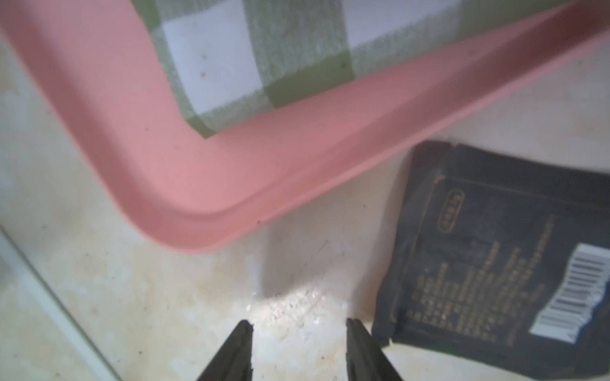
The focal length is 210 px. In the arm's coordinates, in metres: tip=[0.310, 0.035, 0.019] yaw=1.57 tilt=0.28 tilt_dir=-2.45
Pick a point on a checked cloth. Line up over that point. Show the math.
Checked cloth: at (264, 49)
Spot straight below the gripper: (303, 319)
Gap right in the picture ≈ -0.008 m
Gap up in the picture ≈ 0.095 m
Picture right, in the arm's axes = (cos(yaw), sin(yaw)) = (cos(1.57), sin(1.57)) = (0.001, 1.000)
Picture up, in the arm's axes = (-sin(yaw), cos(yaw)) = (-1.000, 0.001)
Move = gap right * picture right + gap up * picture up = -0.008 * (0.001, 1.000) + 0.095 * (-1.000, 0.001) = (-0.095, -0.008) m
Target = tip + move = (0.310, 0.035) + (-0.095, -0.008) = (0.215, 0.027) m
Distance to move = sqrt((-0.095)^2 + (-0.008)^2) = 0.095 m
Lined up to begin with (within 0.02 m)? 0.095 >= 0.02, so no
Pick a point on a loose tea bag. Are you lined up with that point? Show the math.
Loose tea bag: at (488, 264)
Spot straight below the gripper: (303, 319)
Gap right in the picture ≈ 0.067 m
Gap up in the picture ≈ 0.034 m
Picture right, in the arm's axes = (cos(yaw), sin(yaw)) = (cos(1.57), sin(1.57)) = (0.001, 1.000)
Picture up, in the arm's axes = (-sin(yaw), cos(yaw)) = (-1.000, 0.001)
Move = gap right * picture right + gap up * picture up = 0.067 * (0.001, 1.000) + 0.034 * (-1.000, 0.001) = (-0.034, 0.067) m
Target = tip + move = (0.310, 0.035) + (-0.034, 0.067) = (0.276, 0.102) m
Distance to move = sqrt((-0.034)^2 + 0.067^2) = 0.075 m
Lined up (within 0.02 m)? 0.075 >= 0.02, so no
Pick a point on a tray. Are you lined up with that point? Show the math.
Tray: at (231, 171)
Spot straight below the gripper: (303, 319)
Gap right in the picture ≈ -0.029 m
Gap up in the picture ≈ 0.062 m
Picture right, in the arm's axes = (cos(yaw), sin(yaw)) = (cos(1.57), sin(1.57)) = (0.001, 1.000)
Picture up, in the arm's axes = (-sin(yaw), cos(yaw)) = (-1.000, 0.001)
Move = gap right * picture right + gap up * picture up = -0.029 * (0.001, 1.000) + 0.062 * (-1.000, 0.001) = (-0.062, -0.029) m
Target = tip + move = (0.310, 0.035) + (-0.062, -0.029) = (0.248, 0.006) m
Distance to move = sqrt((-0.062)^2 + (-0.029)^2) = 0.068 m
Lined up (within 0.02 m)? 0.068 >= 0.02, so no
